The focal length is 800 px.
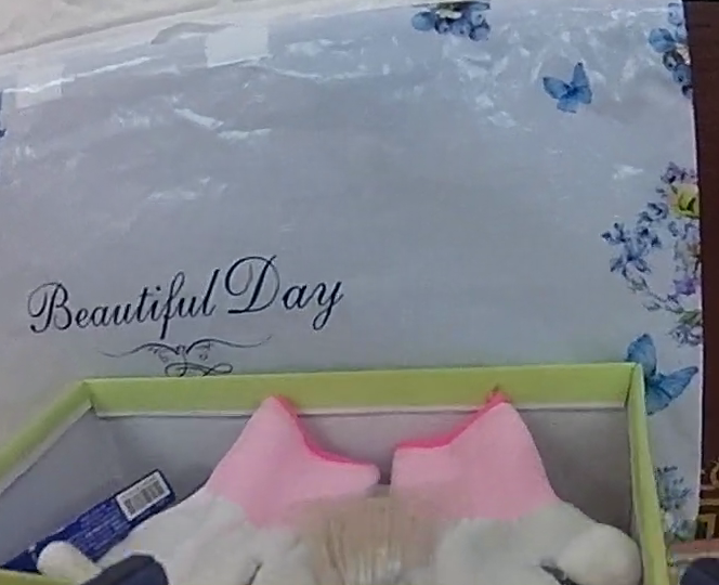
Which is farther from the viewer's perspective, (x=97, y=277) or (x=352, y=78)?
(x=97, y=277)

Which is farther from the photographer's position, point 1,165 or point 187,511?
point 1,165

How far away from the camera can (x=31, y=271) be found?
0.394 metres

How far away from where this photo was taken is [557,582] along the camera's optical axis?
0.873ft

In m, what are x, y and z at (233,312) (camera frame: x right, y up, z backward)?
(-0.059, -0.009, -0.373)

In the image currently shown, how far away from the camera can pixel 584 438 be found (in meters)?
0.341

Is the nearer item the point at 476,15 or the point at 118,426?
the point at 476,15

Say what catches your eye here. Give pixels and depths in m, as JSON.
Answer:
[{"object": "blue carton", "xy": [105, 522], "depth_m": 0.337}]

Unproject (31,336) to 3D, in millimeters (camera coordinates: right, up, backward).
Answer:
(-176, -21, -407)

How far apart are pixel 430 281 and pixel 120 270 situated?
0.151 m

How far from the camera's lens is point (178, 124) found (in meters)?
0.353

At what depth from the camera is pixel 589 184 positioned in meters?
0.318

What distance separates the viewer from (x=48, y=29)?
38.1cm

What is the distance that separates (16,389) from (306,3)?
25.8 centimetres

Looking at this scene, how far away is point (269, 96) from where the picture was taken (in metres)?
0.341

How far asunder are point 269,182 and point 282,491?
0.135m

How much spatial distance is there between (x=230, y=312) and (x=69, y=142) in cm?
11.5

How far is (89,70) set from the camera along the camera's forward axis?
1.191 ft
